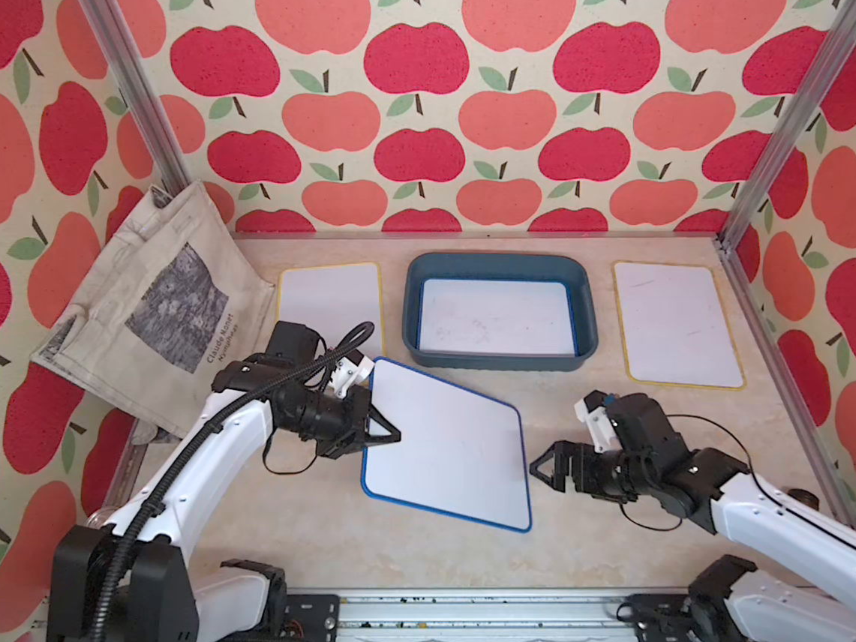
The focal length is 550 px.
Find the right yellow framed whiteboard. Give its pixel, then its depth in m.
(676, 330), 1.068 m
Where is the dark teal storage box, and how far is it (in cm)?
(572, 268), 108.6 cm
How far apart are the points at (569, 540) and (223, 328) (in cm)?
68.3
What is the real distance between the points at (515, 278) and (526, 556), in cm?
53.8
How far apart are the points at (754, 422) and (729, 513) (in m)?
0.454
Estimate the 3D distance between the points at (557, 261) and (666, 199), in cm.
31.4
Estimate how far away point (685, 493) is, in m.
0.609
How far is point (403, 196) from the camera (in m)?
1.204
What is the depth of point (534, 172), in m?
1.155
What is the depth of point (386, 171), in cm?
114.6
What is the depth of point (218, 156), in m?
1.110
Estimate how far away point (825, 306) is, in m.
0.963
